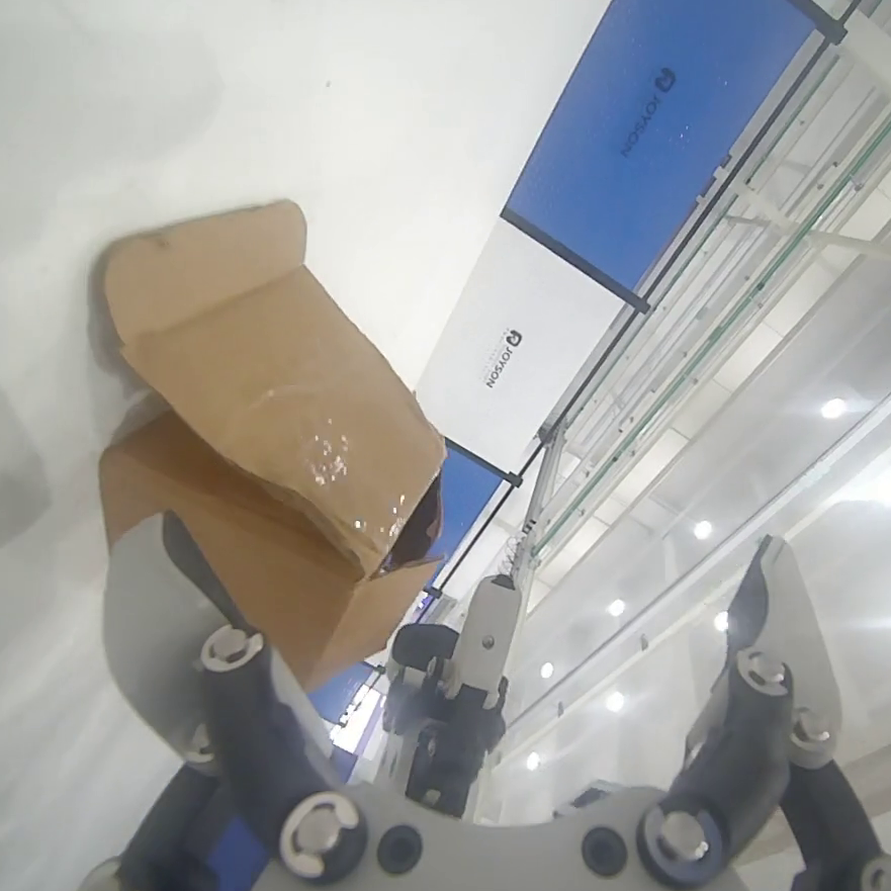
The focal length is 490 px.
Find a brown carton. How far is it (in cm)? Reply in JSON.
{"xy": [294, 454], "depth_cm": 13.0}
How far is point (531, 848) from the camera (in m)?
0.059
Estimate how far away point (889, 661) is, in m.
3.964
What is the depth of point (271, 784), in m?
0.067
